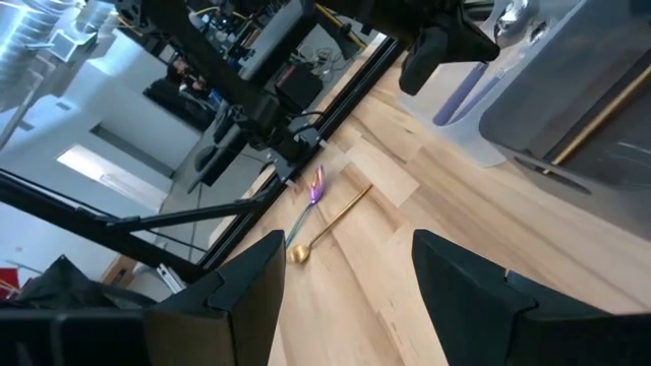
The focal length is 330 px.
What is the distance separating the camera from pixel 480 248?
1.003 ft

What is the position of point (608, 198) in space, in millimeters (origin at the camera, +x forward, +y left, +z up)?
(199, -175, -8)

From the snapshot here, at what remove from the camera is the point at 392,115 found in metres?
0.55

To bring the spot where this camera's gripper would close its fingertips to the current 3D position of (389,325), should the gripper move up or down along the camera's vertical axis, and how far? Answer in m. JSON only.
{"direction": "down", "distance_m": 0.124}

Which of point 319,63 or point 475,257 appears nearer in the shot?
point 475,257

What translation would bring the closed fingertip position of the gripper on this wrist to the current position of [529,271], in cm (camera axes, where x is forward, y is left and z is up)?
(15.4, -15.6, -5.1)

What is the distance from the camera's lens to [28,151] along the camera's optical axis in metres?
4.33

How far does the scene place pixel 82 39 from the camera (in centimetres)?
437.0

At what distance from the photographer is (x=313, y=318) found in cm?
41.9

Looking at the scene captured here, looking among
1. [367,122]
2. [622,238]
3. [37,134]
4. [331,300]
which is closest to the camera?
[622,238]

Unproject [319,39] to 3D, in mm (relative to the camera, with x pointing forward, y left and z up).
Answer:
(3620, 28, 1609)

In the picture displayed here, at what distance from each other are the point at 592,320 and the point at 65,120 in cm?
603.2

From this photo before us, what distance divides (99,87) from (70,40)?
0.74 meters

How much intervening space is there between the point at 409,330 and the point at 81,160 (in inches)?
220.18

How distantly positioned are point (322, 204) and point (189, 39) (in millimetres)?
334

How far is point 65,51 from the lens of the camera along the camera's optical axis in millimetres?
4281

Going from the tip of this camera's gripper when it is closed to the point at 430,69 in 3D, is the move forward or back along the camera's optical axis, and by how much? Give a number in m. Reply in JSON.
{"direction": "forward", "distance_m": 0.190}

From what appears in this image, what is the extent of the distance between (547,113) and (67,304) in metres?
1.85

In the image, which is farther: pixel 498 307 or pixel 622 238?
pixel 622 238

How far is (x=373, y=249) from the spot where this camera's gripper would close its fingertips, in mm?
312

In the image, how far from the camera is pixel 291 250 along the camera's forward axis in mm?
535

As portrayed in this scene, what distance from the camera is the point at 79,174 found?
458.1 cm

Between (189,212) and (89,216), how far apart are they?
180mm

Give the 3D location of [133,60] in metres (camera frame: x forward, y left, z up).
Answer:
(4.892, 2.823, 1.867)

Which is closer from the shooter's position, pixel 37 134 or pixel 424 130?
pixel 424 130

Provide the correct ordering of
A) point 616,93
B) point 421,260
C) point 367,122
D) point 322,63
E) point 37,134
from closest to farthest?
point 421,260, point 616,93, point 367,122, point 322,63, point 37,134

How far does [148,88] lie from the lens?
497.2 cm
